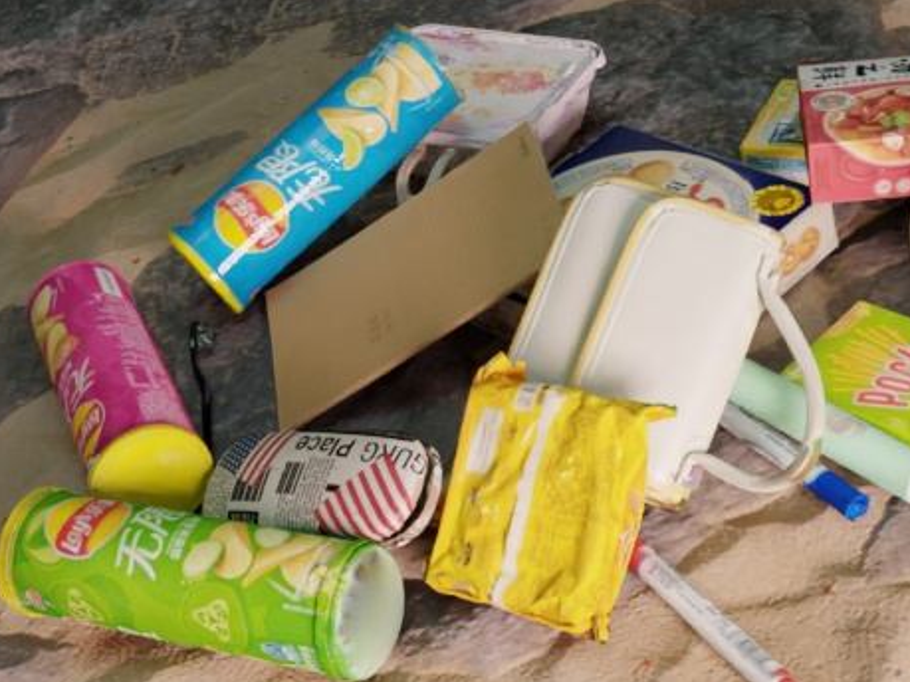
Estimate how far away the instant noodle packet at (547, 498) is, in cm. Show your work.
Edge pixels: (578, 389), (508, 612)
True size across the line of sight ≈ 11.9 cm
Apparent size = sqrt((578 - 508)^2 + (612 - 389)^2) = 234 px
Focal length ≈ 1820 px
Distance = focal length * true size / apparent size = 1820 * 11.9 / 234 = 92.6 cm
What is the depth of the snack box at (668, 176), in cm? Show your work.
Edge pixels: (477, 320), (808, 273)
True size across the line of sight ≈ 20.7 cm
Apparent size = sqrt((808 - 477)^2 + (320 - 273)^2) = 334 px
Distance = focal length * true size / apparent size = 1820 * 20.7 / 334 = 112.8 cm
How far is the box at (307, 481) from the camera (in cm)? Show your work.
Edge pixels: (216, 461), (439, 499)
True size across the line of sight ≈ 12.2 cm
Apparent size = sqrt((439 - 216)^2 + (499 - 461)^2) = 226 px
Distance = focal length * true size / apparent size = 1820 * 12.2 / 226 = 98.2 cm
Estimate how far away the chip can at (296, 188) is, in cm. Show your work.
Edge pixels: (202, 277), (436, 57)
True size across the line of sight ≈ 21.3 cm
Apparent size = sqrt((436 - 202)^2 + (277 - 57)^2) = 321 px
Distance = focal length * true size / apparent size = 1820 * 21.3 / 321 = 120.8 cm
